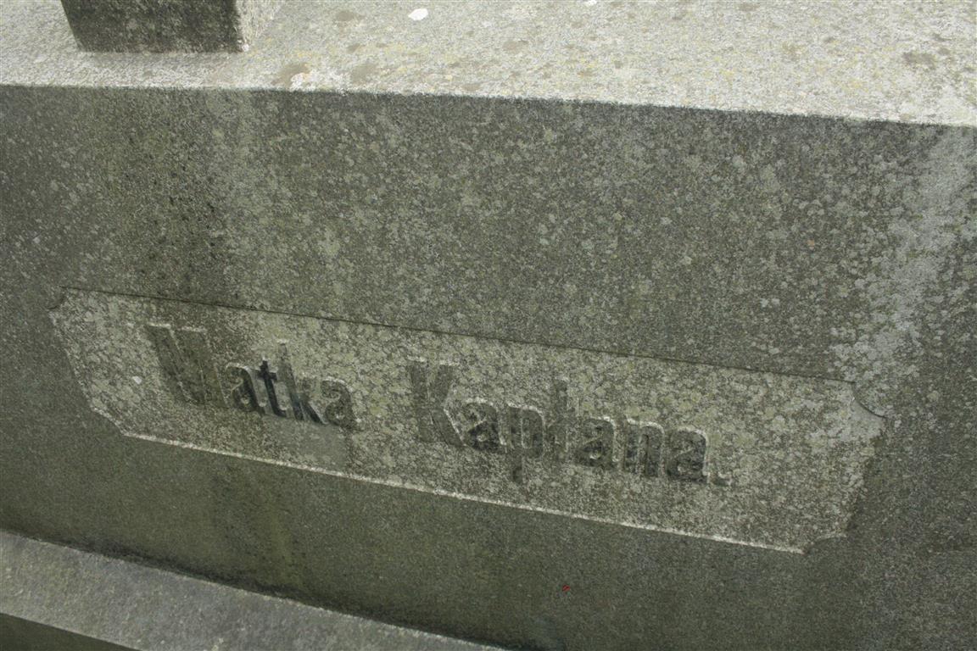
Prompt: length the recessed inscription panel please
Answer in cm.
Response: 48.0 cm

